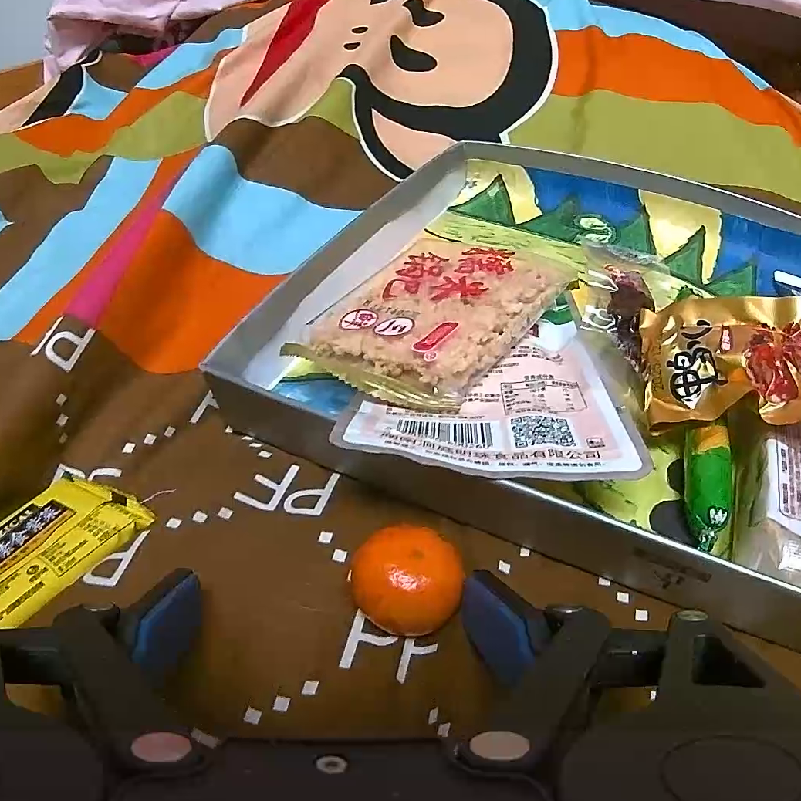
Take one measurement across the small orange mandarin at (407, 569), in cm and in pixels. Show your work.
Actual span ≈ 3.2 cm
Endpoints: (395, 634), (416, 525)
Span in the image = sqrt((416 - 395)^2 + (634 - 525)^2) = 111 px
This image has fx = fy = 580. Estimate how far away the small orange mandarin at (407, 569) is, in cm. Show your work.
Depth = focal length * actual span / span in the image = 580 * 3.2 / 111 = 16.7 cm
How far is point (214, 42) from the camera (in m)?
0.483
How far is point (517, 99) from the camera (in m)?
0.353
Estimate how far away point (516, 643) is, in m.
0.106
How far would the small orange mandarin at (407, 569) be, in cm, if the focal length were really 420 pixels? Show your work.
Depth = focal length * actual span / span in the image = 420 * 3.2 / 111 = 12.1 cm
